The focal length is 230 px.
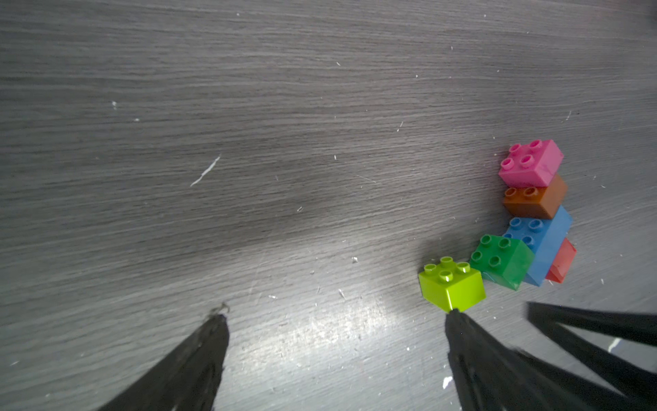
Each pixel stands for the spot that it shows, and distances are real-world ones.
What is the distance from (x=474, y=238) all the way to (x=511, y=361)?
0.150 metres

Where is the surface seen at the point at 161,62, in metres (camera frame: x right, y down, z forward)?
(-0.100, -0.073, 0.132)

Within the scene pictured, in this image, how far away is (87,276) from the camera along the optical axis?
0.122 metres

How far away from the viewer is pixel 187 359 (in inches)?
2.83

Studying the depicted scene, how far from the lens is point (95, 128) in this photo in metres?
0.123

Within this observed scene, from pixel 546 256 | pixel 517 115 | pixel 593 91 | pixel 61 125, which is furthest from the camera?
pixel 593 91

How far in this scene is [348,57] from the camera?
6.54 inches

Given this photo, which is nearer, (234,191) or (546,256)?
(234,191)

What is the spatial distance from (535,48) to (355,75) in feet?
0.637

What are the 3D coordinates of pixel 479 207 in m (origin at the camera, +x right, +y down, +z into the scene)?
(0.127, 0.008, 0.201)

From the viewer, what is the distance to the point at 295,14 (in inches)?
6.11

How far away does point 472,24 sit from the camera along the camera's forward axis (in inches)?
7.86

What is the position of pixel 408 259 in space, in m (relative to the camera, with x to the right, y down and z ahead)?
(0.058, 0.045, 0.180)

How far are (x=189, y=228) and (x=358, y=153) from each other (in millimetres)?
118

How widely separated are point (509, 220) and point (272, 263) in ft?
0.693

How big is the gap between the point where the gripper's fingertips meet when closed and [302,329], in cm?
7.2

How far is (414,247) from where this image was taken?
0.596 feet

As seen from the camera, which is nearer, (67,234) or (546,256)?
(67,234)

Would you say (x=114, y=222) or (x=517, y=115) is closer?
(x=114, y=222)

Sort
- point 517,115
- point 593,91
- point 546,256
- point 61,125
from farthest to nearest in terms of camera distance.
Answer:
point 593,91 > point 517,115 > point 546,256 > point 61,125

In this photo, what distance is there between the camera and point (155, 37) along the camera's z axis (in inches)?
5.18

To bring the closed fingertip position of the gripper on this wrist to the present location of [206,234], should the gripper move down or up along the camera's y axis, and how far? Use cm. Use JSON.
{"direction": "up", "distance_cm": 3.0}

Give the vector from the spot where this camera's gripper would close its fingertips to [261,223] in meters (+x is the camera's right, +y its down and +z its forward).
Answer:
(-0.047, -0.035, 0.053)

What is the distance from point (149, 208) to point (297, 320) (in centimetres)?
11.1

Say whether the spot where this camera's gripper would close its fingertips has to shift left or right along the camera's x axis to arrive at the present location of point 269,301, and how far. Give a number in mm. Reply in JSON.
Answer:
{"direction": "left", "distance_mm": 43}

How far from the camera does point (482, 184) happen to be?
203 millimetres

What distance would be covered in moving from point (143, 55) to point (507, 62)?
0.931 feet
